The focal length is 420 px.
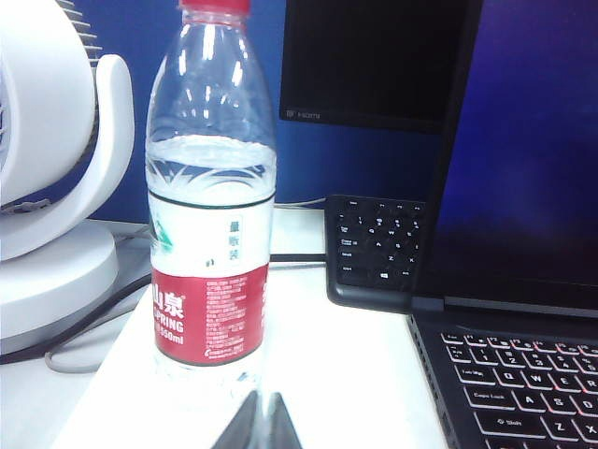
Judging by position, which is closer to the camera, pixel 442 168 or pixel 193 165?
pixel 193 165

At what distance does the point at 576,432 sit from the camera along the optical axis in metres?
0.235

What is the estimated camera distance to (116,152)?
0.384 metres

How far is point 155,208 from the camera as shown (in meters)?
0.202

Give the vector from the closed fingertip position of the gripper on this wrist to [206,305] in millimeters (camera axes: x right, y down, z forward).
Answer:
(-41, 2, 118)

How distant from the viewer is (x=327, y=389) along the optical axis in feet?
0.863

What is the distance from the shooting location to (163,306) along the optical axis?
0.220 m

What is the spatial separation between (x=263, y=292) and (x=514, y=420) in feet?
0.519

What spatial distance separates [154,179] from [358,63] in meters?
0.255

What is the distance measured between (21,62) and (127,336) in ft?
0.642

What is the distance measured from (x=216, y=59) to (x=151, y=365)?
0.189 meters

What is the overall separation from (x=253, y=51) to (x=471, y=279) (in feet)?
0.762

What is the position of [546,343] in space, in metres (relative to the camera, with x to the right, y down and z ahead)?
(0.171, 0.084, 0.305)

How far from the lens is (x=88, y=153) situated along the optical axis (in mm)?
379

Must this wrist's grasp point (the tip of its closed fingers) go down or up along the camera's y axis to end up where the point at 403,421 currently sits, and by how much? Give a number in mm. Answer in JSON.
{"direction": "down", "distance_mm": 75}

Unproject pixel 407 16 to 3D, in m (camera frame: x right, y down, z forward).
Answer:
(0.087, -0.181, 0.368)

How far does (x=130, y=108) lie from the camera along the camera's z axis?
15.44 inches

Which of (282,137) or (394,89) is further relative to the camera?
(282,137)

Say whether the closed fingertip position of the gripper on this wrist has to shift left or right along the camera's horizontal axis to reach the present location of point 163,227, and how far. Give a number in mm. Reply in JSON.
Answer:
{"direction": "left", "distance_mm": 59}

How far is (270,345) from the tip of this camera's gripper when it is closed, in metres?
0.206

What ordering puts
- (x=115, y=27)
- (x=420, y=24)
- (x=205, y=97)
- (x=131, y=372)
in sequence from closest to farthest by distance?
(x=205, y=97) → (x=131, y=372) → (x=420, y=24) → (x=115, y=27)

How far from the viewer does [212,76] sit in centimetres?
18.8

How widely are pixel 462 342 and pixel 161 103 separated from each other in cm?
24.5

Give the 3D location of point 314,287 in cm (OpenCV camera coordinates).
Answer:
(0.6, 5.4, 36.9)

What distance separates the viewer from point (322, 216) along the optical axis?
52.6 cm

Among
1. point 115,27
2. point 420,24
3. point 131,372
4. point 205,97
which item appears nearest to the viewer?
point 205,97

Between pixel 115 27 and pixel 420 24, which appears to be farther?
pixel 115 27
